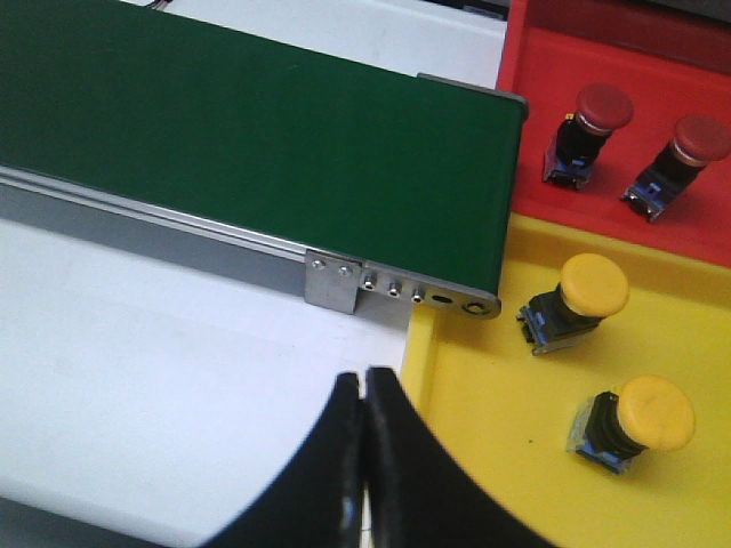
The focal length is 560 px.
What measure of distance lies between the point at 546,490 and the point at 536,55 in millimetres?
364

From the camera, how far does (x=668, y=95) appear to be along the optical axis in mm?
493

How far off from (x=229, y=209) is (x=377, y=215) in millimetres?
85

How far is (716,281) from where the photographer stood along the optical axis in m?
0.378

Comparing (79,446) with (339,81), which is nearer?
(79,446)

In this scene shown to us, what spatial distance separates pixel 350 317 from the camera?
36.9 centimetres

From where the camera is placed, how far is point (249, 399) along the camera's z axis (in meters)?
0.337

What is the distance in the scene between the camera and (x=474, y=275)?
31.1cm

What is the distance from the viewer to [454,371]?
1.162 ft

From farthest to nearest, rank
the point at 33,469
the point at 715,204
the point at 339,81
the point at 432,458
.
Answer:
the point at 715,204, the point at 339,81, the point at 33,469, the point at 432,458

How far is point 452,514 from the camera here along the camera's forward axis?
6.8cm

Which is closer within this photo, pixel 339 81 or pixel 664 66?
pixel 339 81

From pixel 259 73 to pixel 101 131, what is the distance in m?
0.104

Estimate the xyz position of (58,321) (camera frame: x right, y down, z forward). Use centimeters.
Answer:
(-18.7, 3.7, 35.0)

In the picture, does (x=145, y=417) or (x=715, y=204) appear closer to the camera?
(x=145, y=417)

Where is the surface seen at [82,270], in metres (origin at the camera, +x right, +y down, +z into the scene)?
(-0.181, 0.006, 0.368)

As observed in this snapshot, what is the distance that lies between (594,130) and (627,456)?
0.667ft

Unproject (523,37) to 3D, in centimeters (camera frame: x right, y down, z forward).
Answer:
(14.2, -19.7, 49.8)

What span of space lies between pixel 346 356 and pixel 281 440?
6.4cm

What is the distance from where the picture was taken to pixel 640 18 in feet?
1.615

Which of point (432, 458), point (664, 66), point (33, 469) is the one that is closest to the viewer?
point (432, 458)

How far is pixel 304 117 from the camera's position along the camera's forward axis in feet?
1.164

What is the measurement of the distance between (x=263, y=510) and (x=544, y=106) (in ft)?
1.518
